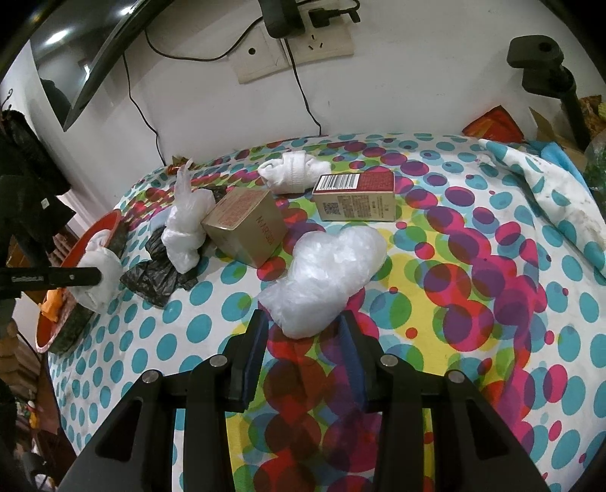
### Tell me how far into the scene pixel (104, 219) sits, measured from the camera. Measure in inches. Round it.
15 in

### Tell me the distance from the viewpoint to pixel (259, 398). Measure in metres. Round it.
0.11 m

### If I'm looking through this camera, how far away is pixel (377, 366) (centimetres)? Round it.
7 cm

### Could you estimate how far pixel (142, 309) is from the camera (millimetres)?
192 mm

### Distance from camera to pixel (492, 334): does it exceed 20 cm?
no

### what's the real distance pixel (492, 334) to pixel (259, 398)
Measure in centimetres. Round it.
13 cm

